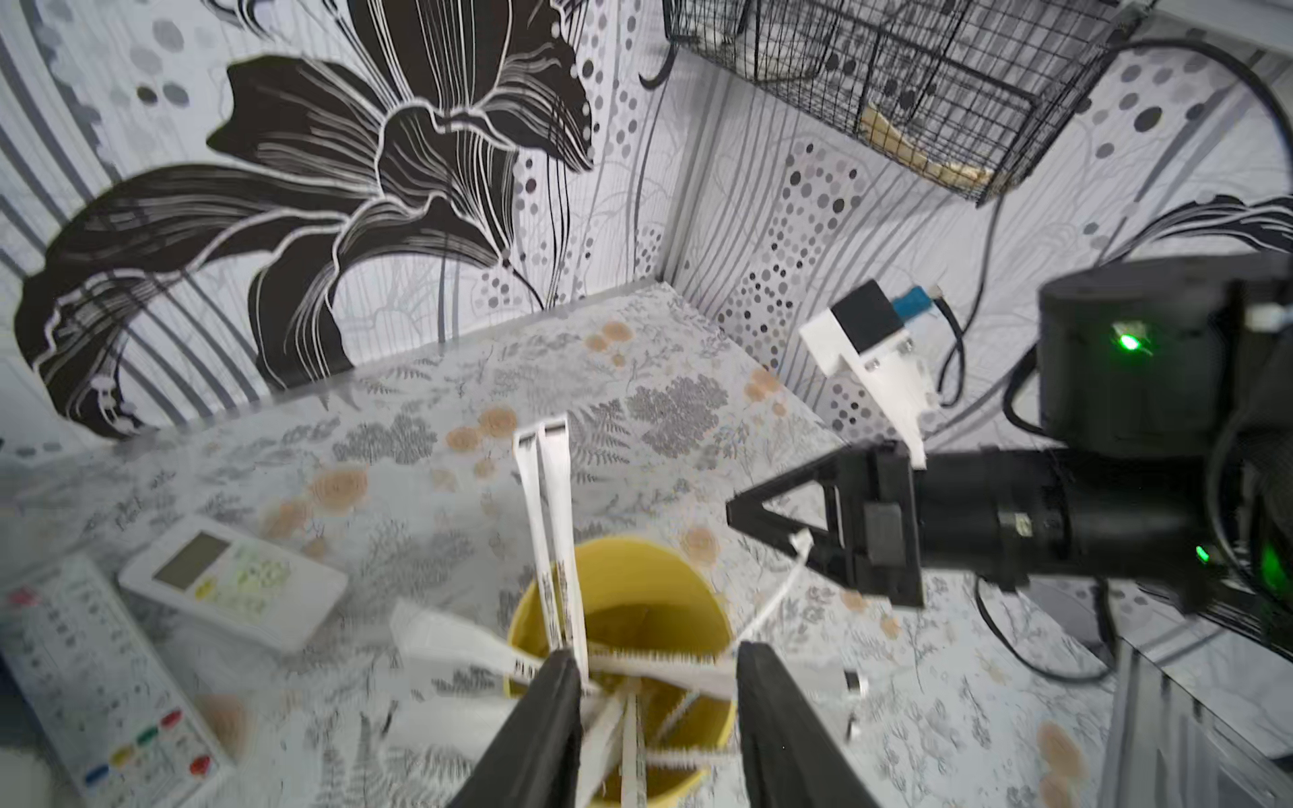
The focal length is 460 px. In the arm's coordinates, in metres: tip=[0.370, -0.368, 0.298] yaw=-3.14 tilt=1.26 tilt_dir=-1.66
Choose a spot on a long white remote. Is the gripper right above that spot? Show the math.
Long white remote: at (132, 742)
Going straight down, the gripper lands: below the picture
Offset right in the picture ≈ -0.231 m
Offset up in the picture ≈ 0.023 m
Picture right, in the arm's axes = (cos(yaw), sin(yaw)) = (cos(-3.14), sin(-3.14)) = (-1.000, -0.002)
Picture up, in the arm's axes = (-sin(yaw), cos(yaw)) = (0.002, -1.000)
Move = offset right × picture right + offset up × picture up = -0.231 × (-1.000, -0.002) + 0.023 × (0.002, -1.000) = (0.231, -0.023) m
Target = tip + move = (0.370, -0.368) + (0.231, -0.023) = (0.601, -0.391) m
Distance to move = √(0.231² + (-0.023)²) = 0.232 m
Lined up (within 0.02 m)? 0.232 ≥ 0.02, so no
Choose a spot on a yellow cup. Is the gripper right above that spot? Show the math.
Yellow cup: at (653, 607)
Going straight down, the gripper lands: below the picture
Offset right in the picture ≈ 0.048 m
Offset up in the picture ≈ 0.088 m
Picture right, in the arm's axes = (cos(yaw), sin(yaw)) = (cos(-3.14), sin(-3.14)) = (-1.000, -0.002)
Picture up, in the arm's axes = (-sin(yaw), cos(yaw)) = (0.002, -1.000)
Move = offset right × picture right + offset up × picture up = 0.048 × (-1.000, -0.002) + 0.088 × (0.002, -1.000) = (-0.048, -0.088) m
Target = tip + move = (0.370, -0.368) + (-0.048, -0.088) = (0.322, -0.456) m
Distance to move = √((-0.048)² + (-0.088)²) = 0.100 m
Lined up (within 0.02 m)? 0.100 ≥ 0.02, so no
